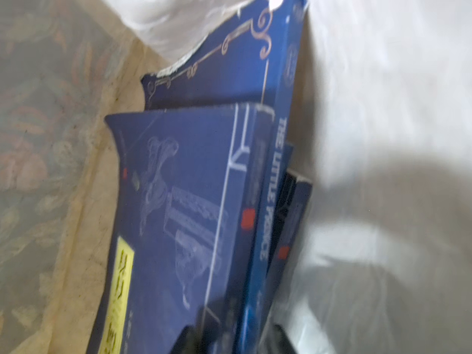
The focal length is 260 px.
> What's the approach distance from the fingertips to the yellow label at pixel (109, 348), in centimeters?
4.5 cm.
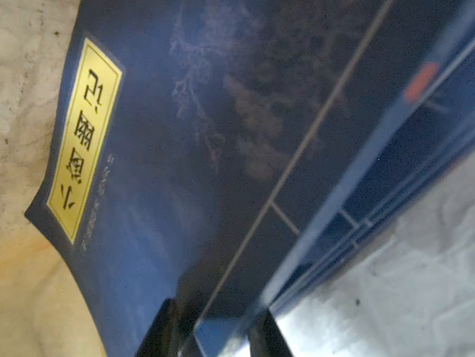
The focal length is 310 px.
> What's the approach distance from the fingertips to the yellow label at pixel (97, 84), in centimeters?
6.8 cm.
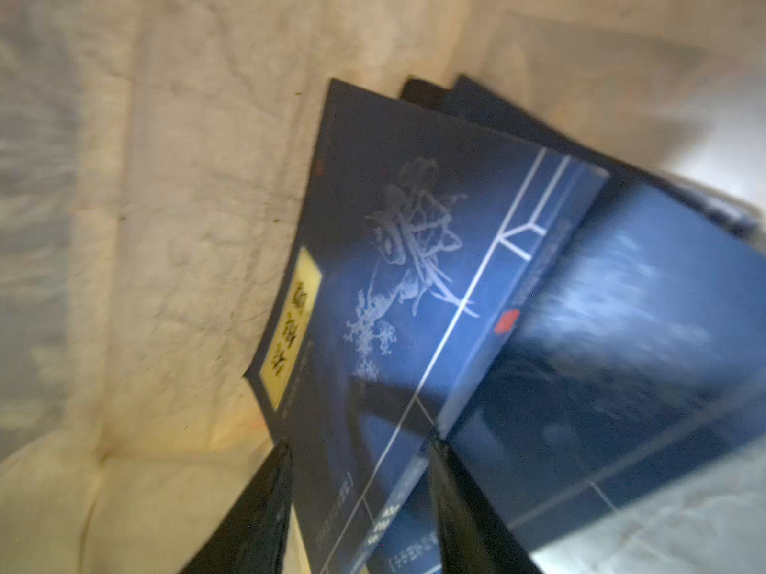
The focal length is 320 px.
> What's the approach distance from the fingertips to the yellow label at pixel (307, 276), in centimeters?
9.3 cm.
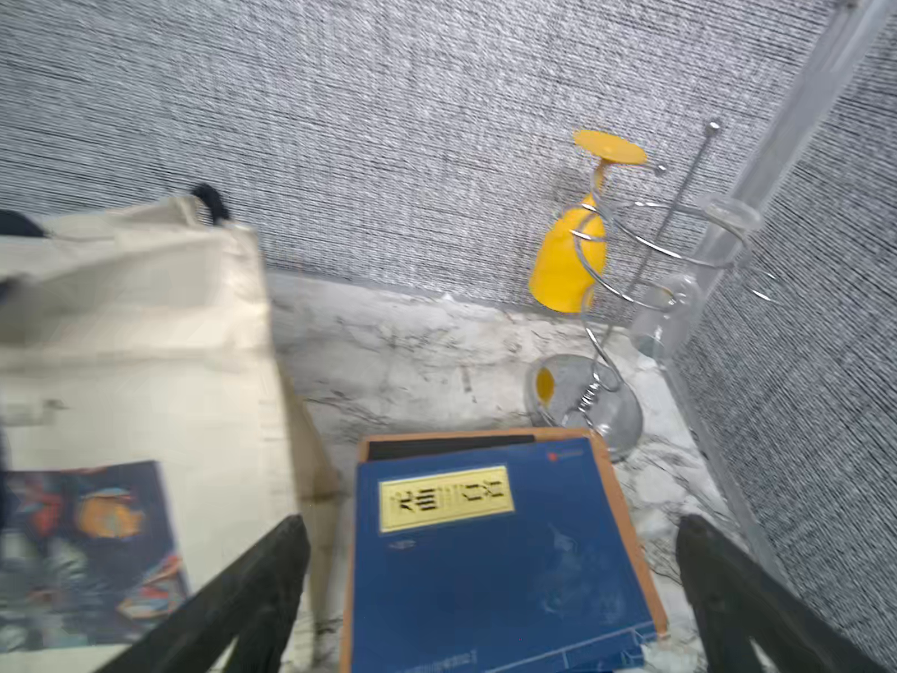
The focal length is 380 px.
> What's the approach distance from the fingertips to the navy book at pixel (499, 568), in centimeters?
9.6 cm.
